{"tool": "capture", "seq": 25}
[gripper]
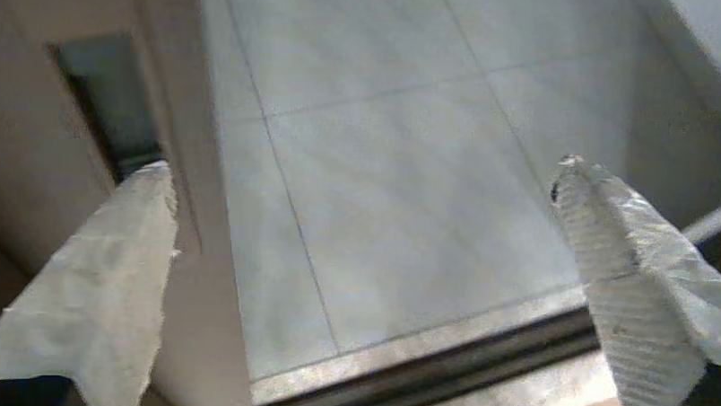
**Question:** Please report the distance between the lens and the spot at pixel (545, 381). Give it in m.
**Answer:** The camera is 1.34 m from the spot at pixel (545, 381).

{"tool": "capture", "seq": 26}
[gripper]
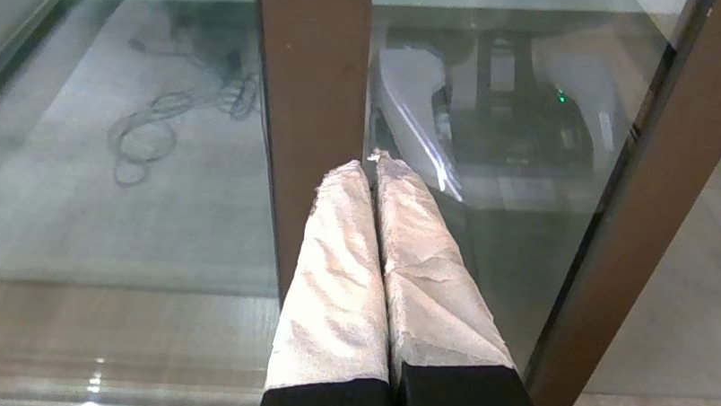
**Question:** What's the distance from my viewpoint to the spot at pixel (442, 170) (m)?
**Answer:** Roughly 0.58 m from the viewpoint.

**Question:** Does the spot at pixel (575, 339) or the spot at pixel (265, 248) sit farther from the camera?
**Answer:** The spot at pixel (575, 339), by depth.

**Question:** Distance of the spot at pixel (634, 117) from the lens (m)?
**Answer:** The depth is 0.56 m.

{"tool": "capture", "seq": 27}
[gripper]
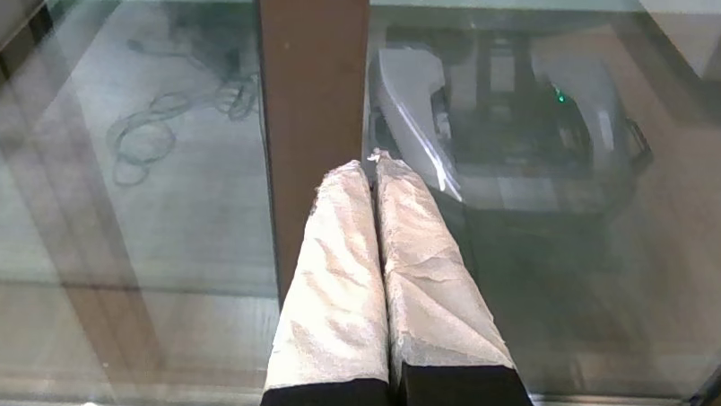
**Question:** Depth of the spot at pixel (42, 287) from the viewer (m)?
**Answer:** The spot at pixel (42, 287) sits about 0.69 m away.

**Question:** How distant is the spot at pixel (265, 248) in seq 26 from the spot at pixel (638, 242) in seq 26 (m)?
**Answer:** Somewhere around 0.43 m.

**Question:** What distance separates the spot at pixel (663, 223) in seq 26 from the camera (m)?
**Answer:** Roughly 0.67 m.

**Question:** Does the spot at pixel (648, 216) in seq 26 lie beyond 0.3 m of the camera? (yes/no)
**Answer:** yes

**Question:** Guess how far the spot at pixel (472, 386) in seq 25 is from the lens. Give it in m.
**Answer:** Depth: 1.31 m.

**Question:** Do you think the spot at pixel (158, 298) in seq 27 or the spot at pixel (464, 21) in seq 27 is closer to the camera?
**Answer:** the spot at pixel (464, 21) in seq 27

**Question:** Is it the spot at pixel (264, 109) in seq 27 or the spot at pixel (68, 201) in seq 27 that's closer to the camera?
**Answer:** That's the spot at pixel (264, 109) in seq 27.

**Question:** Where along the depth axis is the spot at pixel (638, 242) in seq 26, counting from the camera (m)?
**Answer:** It's 0.69 m away.

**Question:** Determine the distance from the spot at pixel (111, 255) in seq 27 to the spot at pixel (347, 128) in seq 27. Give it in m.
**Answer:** Around 0.34 m.

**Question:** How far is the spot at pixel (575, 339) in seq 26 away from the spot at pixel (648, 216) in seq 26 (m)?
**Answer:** About 0.26 m, straight-line.

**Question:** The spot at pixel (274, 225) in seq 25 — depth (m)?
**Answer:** That's 1.47 m.

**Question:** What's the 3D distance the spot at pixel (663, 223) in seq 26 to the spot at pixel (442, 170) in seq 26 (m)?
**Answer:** Looks like 0.28 m.

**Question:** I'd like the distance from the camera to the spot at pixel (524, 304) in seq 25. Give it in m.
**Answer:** About 1.46 m from the camera.

